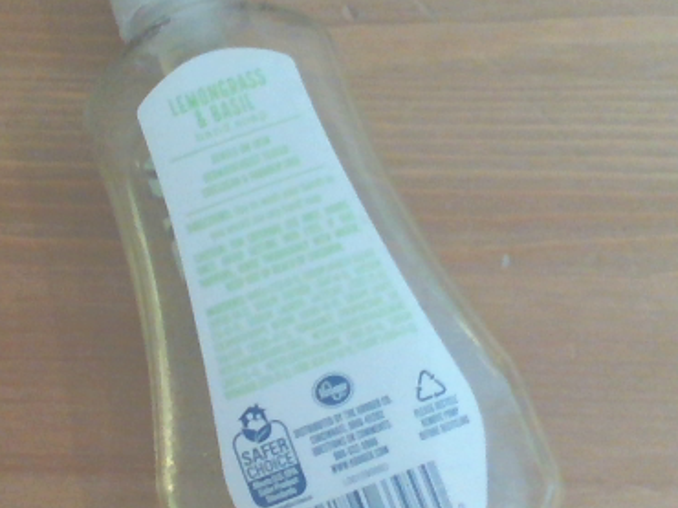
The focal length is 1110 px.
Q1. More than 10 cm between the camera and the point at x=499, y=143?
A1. yep

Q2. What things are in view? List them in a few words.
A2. A clear soap bottle, a tabletop

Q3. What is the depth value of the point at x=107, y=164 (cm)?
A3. ~22.2 cm

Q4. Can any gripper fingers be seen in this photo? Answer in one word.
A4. No

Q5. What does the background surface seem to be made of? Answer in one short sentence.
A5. It seems to be made of wood.

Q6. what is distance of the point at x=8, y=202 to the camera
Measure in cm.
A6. ~24.5 cm

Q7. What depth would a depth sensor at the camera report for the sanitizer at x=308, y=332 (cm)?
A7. ~19.6 cm

